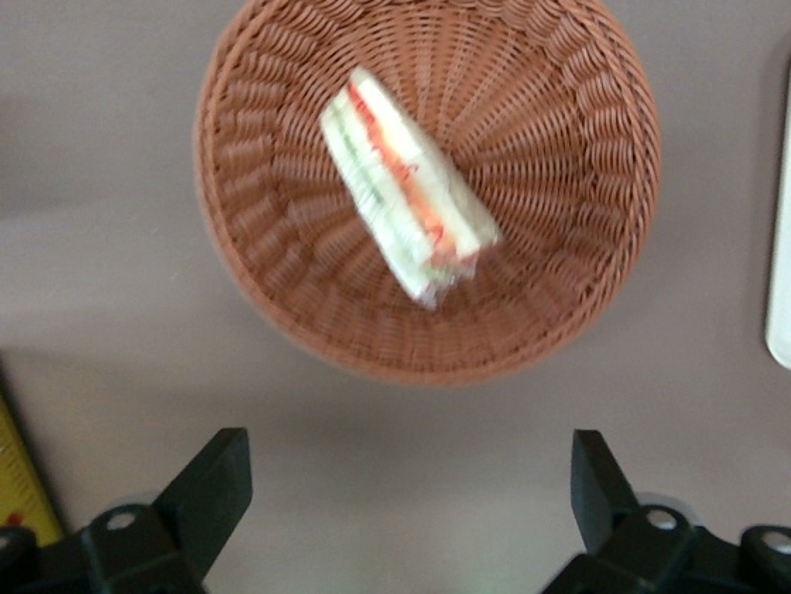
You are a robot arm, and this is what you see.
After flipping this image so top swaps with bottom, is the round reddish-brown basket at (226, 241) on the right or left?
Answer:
left
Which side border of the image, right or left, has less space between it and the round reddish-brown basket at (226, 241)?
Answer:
left
